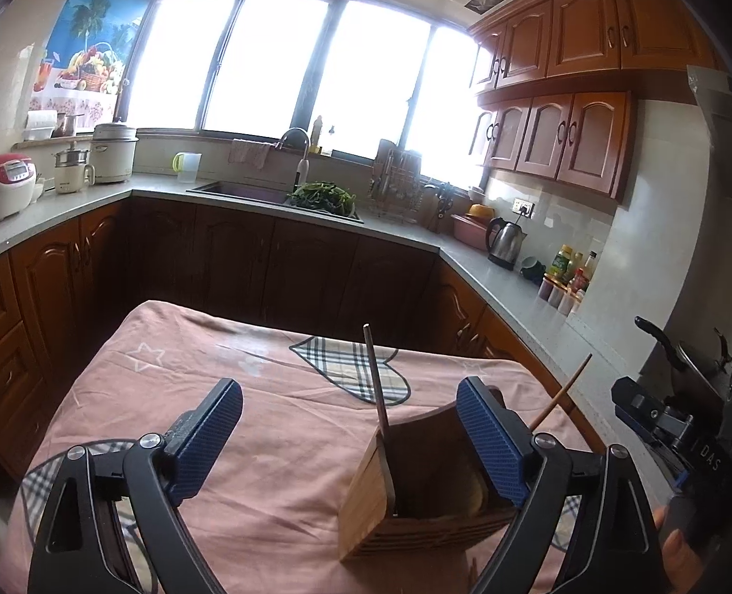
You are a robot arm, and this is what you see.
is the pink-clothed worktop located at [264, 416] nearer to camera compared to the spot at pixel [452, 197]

Yes.

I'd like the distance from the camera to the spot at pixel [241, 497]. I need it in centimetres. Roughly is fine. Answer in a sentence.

Relative to the camera, the spot at pixel [241, 497] sits at a depth of 22 cm.

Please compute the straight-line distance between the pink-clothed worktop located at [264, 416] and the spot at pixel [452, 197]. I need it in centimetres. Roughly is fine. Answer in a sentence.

The real-world distance between the pink-clothed worktop located at [264, 416] and the spot at pixel [452, 197] is approximately 153 cm.

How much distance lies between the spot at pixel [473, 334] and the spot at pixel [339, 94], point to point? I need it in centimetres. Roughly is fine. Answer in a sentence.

As the crow flies, the spot at pixel [473, 334] to the spot at pixel [339, 94] is 160 cm.

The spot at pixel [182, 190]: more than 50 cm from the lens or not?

Yes.

